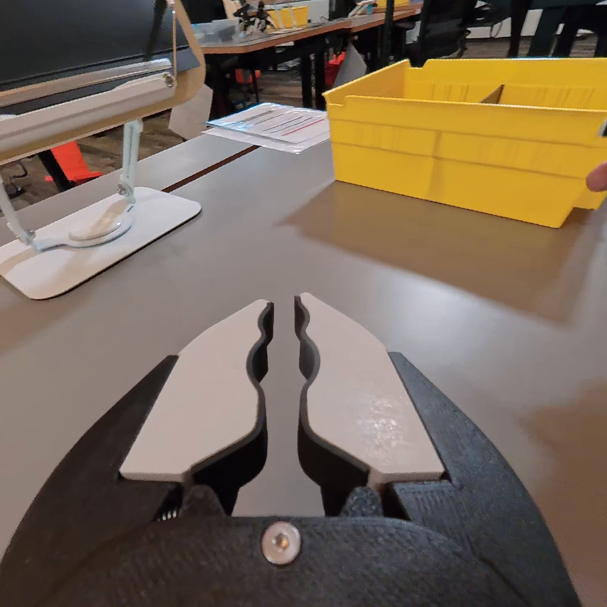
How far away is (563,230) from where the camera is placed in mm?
335

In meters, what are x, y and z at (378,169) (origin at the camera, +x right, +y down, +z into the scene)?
(0.090, -0.164, 0.414)

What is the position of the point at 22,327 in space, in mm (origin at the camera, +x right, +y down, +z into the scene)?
(-258, 22, 278)

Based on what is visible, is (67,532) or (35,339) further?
(35,339)

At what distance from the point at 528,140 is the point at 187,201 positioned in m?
0.386

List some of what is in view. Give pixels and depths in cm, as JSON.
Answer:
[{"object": "yellow bin", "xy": [463, 150], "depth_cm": 34.1}, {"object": "grey table", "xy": [380, 274], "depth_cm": 30.4}, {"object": "white stand", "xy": [91, 232], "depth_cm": 37.6}]

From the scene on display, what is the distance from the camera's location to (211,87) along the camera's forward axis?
7.697 feet

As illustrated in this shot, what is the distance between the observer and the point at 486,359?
22.6 centimetres

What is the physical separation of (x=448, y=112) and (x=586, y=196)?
0.506 feet

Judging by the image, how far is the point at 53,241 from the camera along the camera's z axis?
1.229 ft

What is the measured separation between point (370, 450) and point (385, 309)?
21.0 centimetres

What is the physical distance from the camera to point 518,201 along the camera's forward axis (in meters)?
0.343

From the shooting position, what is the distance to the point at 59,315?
28.6 centimetres

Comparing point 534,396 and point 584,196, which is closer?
point 534,396

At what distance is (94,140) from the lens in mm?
3514

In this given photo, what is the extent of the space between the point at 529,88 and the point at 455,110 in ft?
0.717

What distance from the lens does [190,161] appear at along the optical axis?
0.575 meters

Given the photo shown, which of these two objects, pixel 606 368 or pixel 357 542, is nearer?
pixel 357 542
